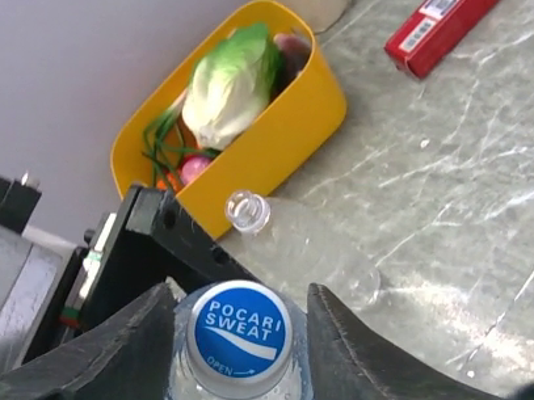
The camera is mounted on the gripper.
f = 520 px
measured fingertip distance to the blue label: 1 centimetre
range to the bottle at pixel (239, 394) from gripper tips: 3 centimetres
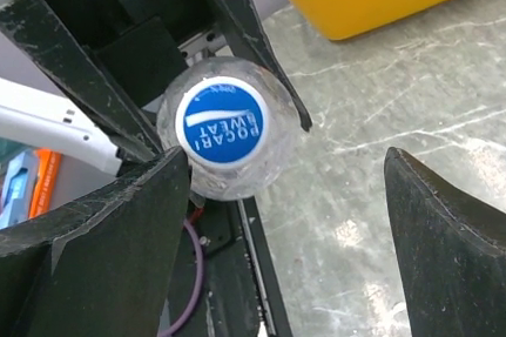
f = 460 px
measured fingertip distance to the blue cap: 3 centimetres
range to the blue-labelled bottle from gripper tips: 3 centimetres
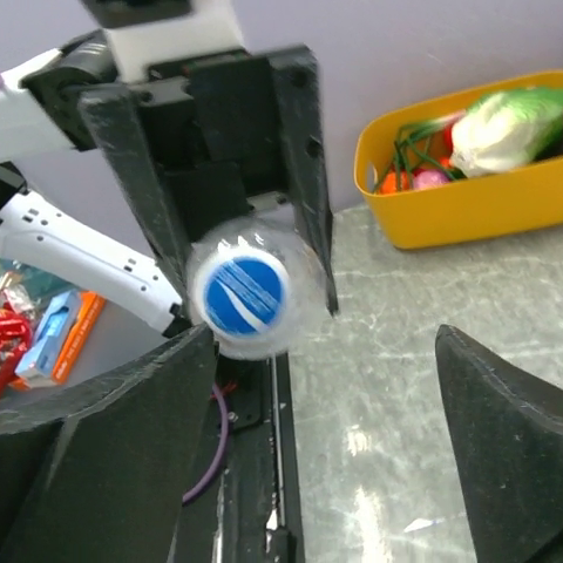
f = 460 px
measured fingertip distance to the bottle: 3 centimetres
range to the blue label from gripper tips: 3 centimetres
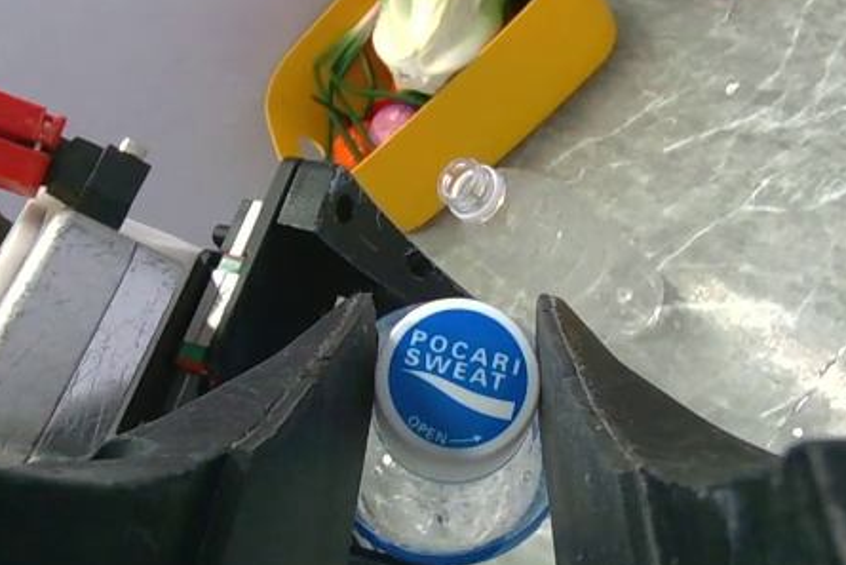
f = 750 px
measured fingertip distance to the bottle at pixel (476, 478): 3 centimetres
